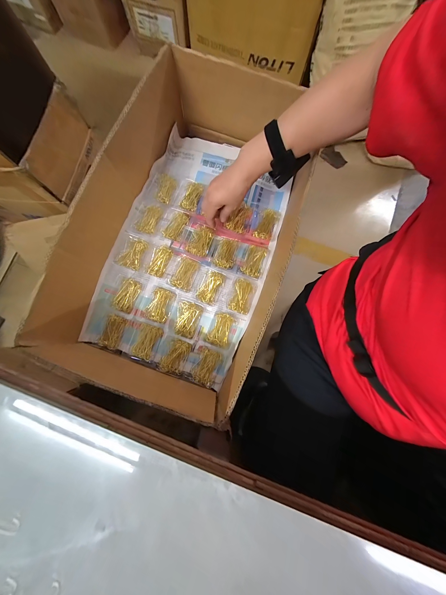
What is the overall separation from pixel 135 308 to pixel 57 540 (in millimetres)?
350

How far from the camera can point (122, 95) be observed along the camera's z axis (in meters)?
1.23

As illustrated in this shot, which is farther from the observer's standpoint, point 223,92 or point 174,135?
point 174,135

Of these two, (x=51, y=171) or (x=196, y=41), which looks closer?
(x=51, y=171)

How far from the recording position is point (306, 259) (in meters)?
1.08

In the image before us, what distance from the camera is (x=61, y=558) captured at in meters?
0.21

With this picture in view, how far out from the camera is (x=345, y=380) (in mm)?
338

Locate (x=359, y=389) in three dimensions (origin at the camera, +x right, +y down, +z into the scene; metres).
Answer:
(0.206, 0.140, 0.325)

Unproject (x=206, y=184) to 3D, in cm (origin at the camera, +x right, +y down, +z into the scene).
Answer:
(-4.1, -28.0, 52.9)

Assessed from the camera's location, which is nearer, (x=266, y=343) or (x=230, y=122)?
(x=230, y=122)

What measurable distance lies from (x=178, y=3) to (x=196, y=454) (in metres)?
1.93

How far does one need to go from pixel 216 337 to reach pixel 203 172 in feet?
1.34

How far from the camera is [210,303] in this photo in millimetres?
469

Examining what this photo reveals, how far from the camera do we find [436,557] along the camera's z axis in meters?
0.22

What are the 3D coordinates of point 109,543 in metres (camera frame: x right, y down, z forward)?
(-0.110, 0.238, 0.208)

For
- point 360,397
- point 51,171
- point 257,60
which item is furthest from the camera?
point 257,60

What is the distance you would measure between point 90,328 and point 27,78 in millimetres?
818

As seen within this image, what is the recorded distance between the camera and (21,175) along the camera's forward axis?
623 millimetres

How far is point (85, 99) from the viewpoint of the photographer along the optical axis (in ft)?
3.99

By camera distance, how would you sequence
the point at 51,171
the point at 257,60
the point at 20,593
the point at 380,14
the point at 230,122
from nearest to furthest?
the point at 20,593 < the point at 230,122 < the point at 51,171 < the point at 380,14 < the point at 257,60

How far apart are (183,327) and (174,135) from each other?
480 mm

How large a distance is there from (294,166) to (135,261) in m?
0.37

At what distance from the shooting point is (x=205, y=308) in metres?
0.47
